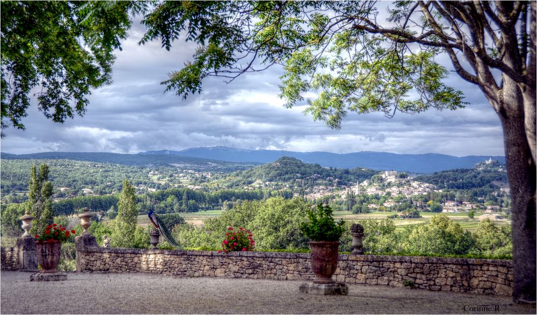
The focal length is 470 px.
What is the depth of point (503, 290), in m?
9.117
